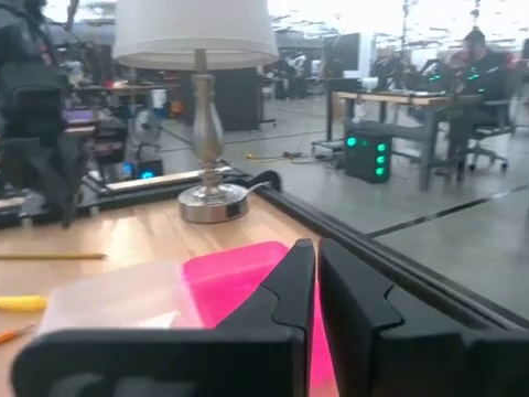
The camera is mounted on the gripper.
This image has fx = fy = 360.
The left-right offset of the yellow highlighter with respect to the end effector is 31.8 cm to the left.
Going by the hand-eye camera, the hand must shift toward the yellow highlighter down.
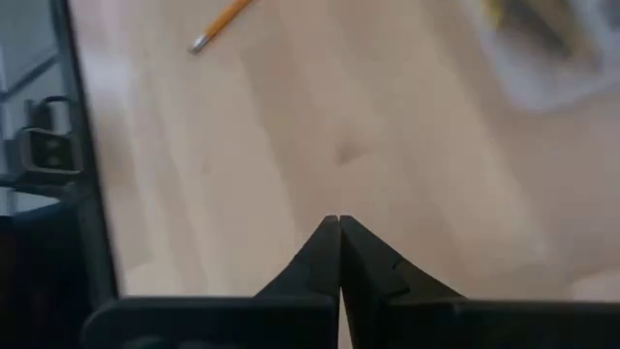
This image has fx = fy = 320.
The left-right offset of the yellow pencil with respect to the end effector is 8.5 cm to the left.
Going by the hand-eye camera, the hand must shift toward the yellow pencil up.
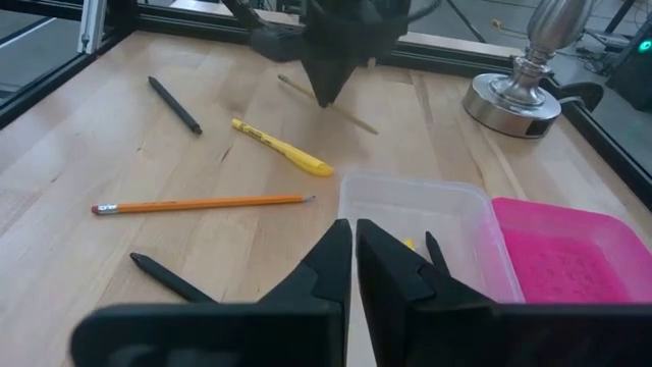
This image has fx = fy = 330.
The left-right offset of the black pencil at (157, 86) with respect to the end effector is 22.7 cm to the left.
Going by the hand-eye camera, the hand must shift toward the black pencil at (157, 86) up.
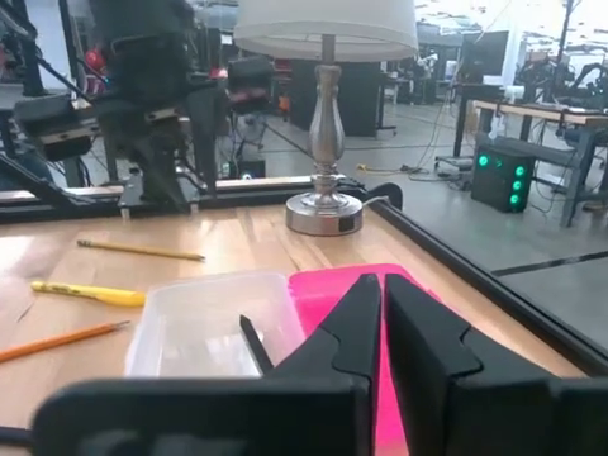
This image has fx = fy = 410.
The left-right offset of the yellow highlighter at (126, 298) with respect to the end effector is 24.5 cm to the left.
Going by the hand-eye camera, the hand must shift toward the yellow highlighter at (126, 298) down.
